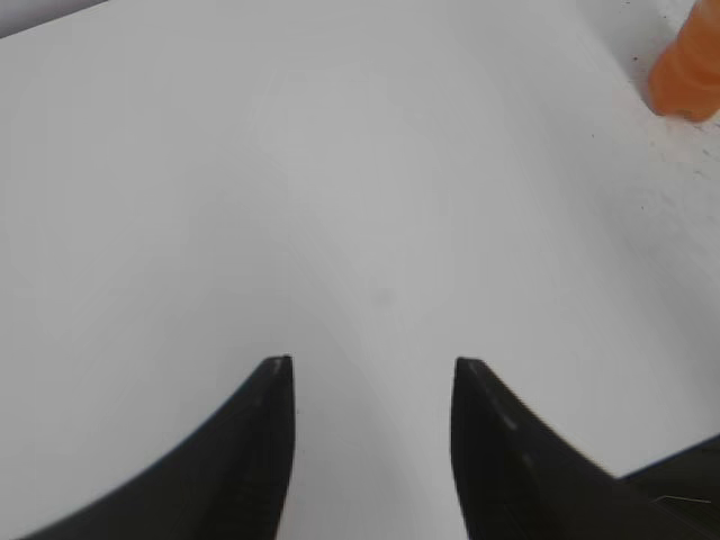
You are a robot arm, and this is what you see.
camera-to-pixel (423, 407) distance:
36.9 cm.
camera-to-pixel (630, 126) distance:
43.0 cm.
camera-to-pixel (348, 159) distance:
44.4 cm.
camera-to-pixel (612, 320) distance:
37.7 cm.
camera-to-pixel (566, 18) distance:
47.2 cm.
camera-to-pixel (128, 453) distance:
37.6 cm.
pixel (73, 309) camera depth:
41.9 cm.
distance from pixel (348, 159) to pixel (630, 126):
22.0 cm.
